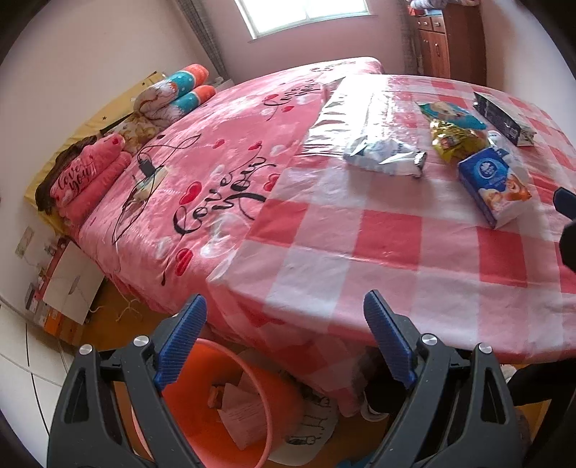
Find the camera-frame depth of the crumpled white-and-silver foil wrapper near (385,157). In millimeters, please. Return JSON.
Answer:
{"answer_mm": 200}
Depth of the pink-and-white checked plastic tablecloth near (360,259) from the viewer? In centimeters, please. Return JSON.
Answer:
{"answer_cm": 17.0}
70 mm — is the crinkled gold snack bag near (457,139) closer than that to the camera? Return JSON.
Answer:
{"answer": false}
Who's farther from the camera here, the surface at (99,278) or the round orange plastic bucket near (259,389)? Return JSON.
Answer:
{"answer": "surface at (99,278)"}
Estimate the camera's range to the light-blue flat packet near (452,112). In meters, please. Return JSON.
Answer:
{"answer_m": 0.191}
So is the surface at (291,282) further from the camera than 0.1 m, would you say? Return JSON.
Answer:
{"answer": true}
